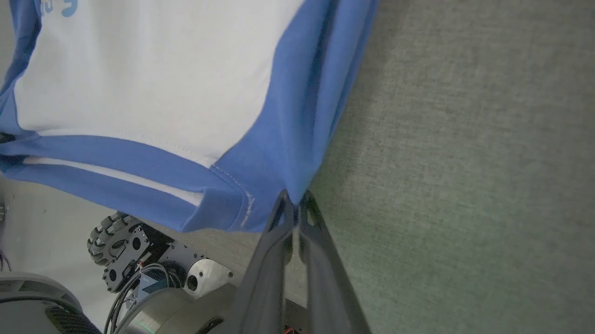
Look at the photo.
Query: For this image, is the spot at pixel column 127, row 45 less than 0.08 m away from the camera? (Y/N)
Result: N
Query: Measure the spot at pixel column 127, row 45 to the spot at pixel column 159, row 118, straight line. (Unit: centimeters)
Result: approx. 6 cm
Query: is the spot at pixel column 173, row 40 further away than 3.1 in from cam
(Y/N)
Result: Y
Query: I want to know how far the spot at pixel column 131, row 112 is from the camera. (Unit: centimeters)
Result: approx. 17 cm
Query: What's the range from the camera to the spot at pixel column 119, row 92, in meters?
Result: approx. 0.17 m
